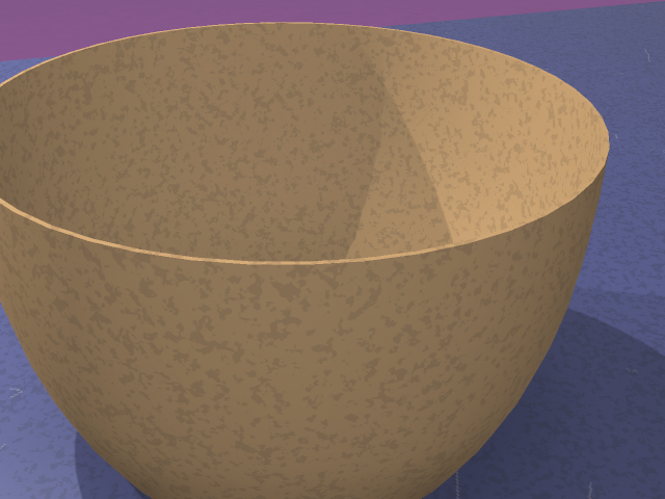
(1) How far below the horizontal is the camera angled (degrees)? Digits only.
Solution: 30
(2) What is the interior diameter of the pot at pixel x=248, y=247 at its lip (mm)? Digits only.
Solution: 186
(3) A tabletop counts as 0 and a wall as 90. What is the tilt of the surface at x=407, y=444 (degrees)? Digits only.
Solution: 77
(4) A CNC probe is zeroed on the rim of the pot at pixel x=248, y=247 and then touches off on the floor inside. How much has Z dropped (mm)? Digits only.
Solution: 103
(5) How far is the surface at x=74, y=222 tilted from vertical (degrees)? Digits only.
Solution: 13
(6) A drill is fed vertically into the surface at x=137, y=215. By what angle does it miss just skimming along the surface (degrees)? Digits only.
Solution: 15
